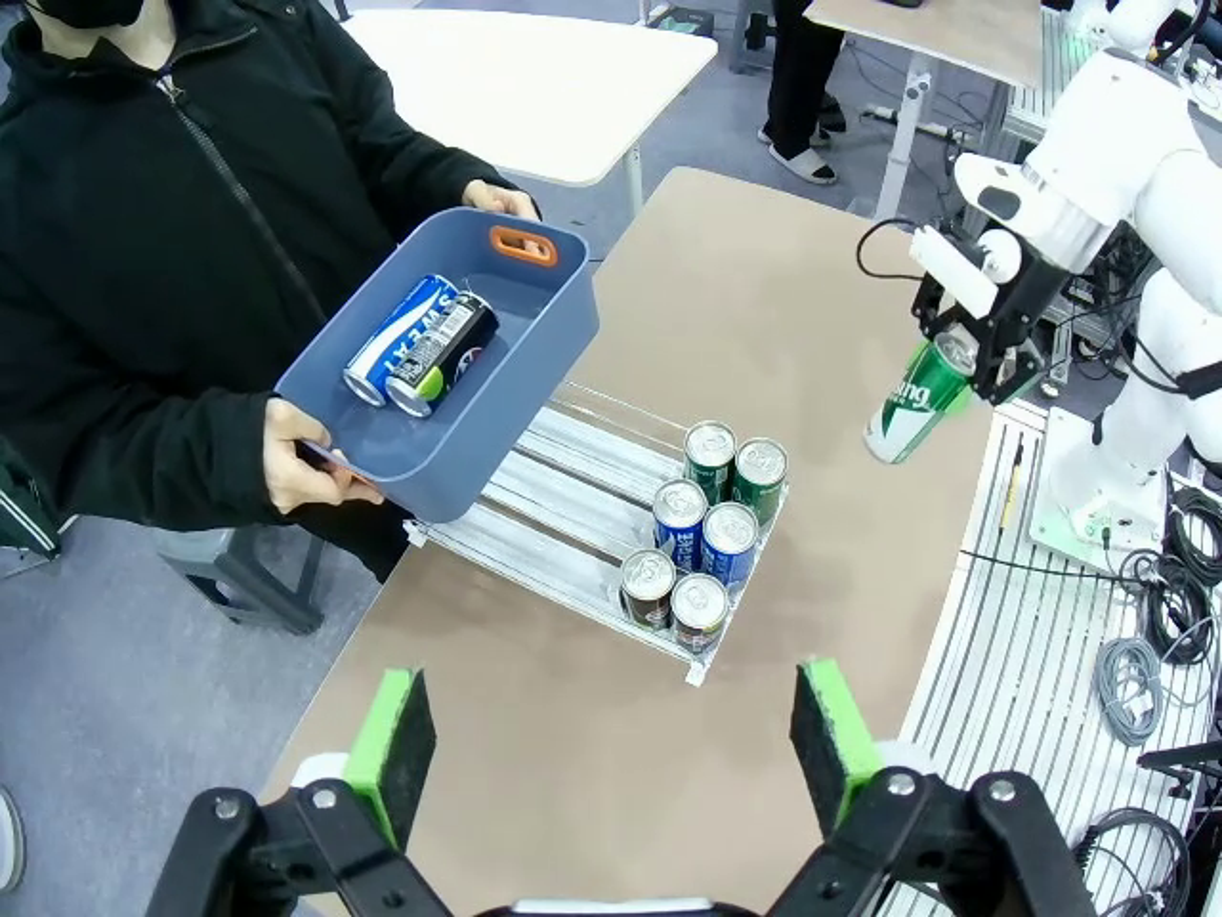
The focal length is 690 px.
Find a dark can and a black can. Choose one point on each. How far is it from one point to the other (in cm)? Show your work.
Dark can: pixel (447, 348), depth ≈ 60.2 cm
Black can: pixel (646, 574), depth ≈ 62.7 cm
Gap in the image plane ≈ 27.3 cm
Depth gap = 62.7 − 60.2 = 2.5 cm
Distance = √(gap in the image plane² + depth gap²) = √(27.3² + 2.5²) = 27.4 cm
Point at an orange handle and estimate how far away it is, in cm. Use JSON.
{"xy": [510, 239], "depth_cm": 64.6}
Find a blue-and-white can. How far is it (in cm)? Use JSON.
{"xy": [430, 297], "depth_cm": 62.8}
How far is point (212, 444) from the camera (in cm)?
50.6
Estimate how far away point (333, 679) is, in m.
0.722
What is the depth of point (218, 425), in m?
0.508
